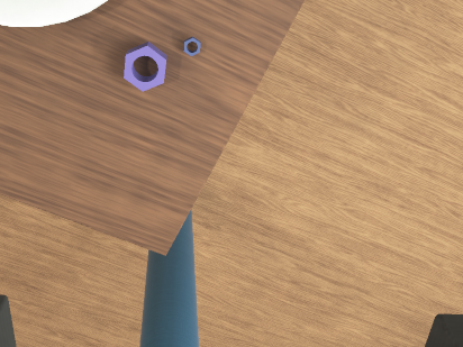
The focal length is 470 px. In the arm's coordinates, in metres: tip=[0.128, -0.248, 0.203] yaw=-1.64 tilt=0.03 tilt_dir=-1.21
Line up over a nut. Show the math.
Nut: pixel (192, 52)
Going straight down, the gripper lands at: (189, 66)
Offset right in the image ≈ 0.002 m
Offset up in the image ≈ 0.012 m
Image right, in the arm's axes = (cos(yaw), sin(yaw)) = (cos(-1.64), sin(-1.64)) = (-0.069, -0.998)
Image up, in the arm's axes = (-sin(yaw), cos(yaw)) = (0.998, -0.069)
Move = offset right × image right + offset up × image up = 0.002 × (-0.069, -0.998) + 0.012 × (0.998, -0.069) = (0.012, -0.003) m
Goal = tip + move = (0.128, -0.248) + (0.012, -0.003) = (0.140, -0.251) m
Length of the move = √(0.012² + (-0.003)²) = 0.012 m
Lined up to begin with (within 0.02 m)? 0.012 < 0.02, so yes
